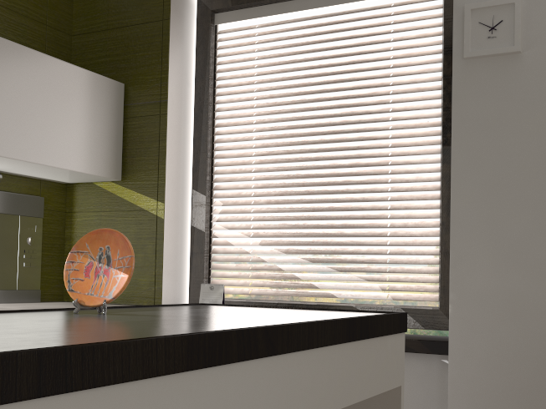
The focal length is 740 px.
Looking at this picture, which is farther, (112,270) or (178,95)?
(178,95)

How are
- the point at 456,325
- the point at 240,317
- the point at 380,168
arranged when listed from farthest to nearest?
the point at 380,168, the point at 456,325, the point at 240,317

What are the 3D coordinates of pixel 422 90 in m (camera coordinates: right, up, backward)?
(0.58, 0.44, -2.89)

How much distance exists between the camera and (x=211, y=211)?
3.29 meters

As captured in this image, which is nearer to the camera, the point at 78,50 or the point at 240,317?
the point at 240,317

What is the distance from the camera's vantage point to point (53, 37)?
340 centimetres

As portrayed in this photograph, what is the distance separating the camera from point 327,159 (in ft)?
10.0

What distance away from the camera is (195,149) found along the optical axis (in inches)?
131

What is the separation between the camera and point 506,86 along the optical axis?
245cm

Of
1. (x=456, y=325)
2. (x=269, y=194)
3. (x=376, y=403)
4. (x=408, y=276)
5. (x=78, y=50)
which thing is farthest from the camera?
(x=78, y=50)

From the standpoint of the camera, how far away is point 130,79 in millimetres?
3318

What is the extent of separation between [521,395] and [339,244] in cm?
94

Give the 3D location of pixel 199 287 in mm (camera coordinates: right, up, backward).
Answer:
(-323, -365, -3234)

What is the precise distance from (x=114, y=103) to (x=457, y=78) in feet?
4.90

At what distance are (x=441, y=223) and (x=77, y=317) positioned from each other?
1.66 m

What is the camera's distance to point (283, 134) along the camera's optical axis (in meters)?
3.17

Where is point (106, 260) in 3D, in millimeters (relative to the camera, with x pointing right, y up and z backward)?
(-373, -127, -1651)

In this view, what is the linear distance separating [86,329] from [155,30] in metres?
2.32

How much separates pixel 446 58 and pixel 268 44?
10.0 m

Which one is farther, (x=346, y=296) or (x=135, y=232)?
(x=135, y=232)

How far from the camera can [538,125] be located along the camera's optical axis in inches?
94.3

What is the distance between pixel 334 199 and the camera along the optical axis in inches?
119

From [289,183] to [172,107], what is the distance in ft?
2.02
